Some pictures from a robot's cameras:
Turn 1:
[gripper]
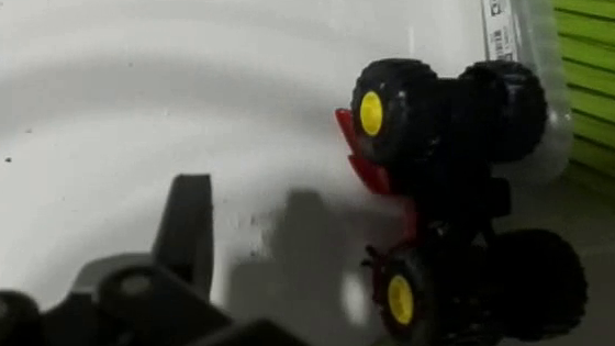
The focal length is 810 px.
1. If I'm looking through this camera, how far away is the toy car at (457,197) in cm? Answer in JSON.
{"value_cm": 23.3}
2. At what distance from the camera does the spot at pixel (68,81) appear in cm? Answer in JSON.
{"value_cm": 21.6}
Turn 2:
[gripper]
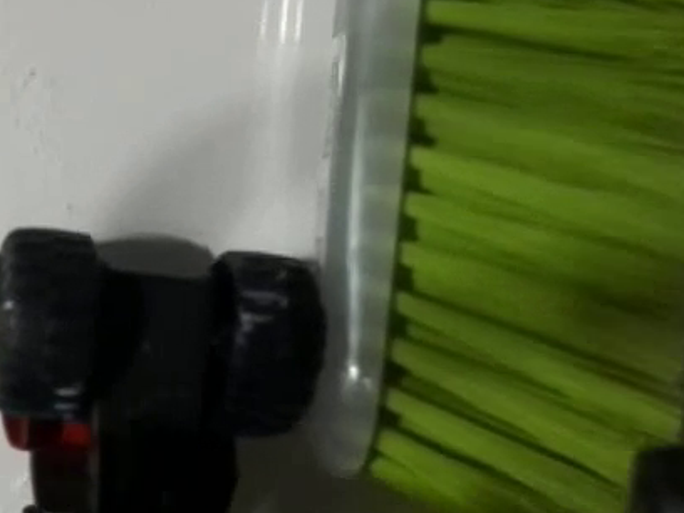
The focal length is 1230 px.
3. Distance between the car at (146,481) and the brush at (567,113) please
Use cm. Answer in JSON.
{"value_cm": 9.0}
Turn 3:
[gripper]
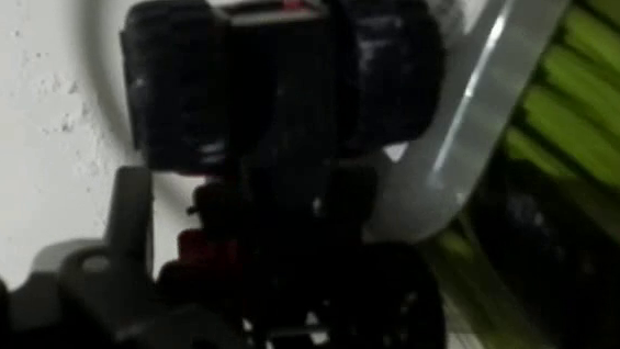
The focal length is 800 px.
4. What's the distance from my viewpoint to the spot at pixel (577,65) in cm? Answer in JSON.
{"value_cm": 15.3}
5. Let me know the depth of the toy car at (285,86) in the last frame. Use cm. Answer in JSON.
{"value_cm": 14.1}
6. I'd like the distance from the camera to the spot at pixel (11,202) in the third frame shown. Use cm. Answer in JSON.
{"value_cm": 18.8}
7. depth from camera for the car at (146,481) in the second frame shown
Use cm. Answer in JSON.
{"value_cm": 19.2}
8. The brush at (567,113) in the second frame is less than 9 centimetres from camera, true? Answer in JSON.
{"value": false}
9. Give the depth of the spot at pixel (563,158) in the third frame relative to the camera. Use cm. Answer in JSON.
{"value_cm": 15.9}
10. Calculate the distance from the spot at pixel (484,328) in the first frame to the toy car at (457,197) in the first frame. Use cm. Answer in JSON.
{"value_cm": 3.7}
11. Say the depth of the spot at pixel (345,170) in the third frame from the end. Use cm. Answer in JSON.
{"value_cm": 25.5}
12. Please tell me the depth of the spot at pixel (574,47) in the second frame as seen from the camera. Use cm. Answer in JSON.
{"value_cm": 21.3}
